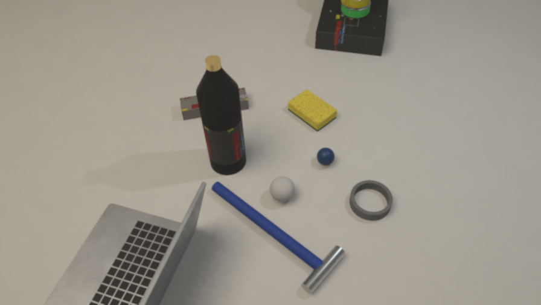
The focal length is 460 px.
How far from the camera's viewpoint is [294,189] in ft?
3.365

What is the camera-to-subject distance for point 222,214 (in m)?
1.030

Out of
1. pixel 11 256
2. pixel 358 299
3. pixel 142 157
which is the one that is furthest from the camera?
pixel 142 157

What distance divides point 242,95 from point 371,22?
46.2 centimetres

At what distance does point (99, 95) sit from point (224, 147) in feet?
1.584

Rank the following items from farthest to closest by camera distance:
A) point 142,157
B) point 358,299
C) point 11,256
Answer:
1. point 142,157
2. point 11,256
3. point 358,299

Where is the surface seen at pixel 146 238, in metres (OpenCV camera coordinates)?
(-0.264, 0.182, 0.983)

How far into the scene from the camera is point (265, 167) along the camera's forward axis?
1.110 metres

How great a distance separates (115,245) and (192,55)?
0.643 meters

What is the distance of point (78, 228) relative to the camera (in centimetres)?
101.7

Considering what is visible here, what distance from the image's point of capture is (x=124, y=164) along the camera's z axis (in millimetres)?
1127

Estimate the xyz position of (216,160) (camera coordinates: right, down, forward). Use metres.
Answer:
(-0.124, 0.019, 1.063)

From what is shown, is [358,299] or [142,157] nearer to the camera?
[358,299]

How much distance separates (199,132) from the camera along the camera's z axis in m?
1.188

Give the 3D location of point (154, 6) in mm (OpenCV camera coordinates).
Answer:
(-392, -492, 1558)

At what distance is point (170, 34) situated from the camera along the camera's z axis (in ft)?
4.781

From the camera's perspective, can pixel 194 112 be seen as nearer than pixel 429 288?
No

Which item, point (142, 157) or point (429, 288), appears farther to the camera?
point (142, 157)

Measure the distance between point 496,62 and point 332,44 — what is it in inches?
18.50

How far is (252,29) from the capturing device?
146.0cm

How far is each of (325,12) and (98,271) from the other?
0.961 metres

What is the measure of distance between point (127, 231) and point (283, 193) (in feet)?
1.134

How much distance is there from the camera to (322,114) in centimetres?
117.5
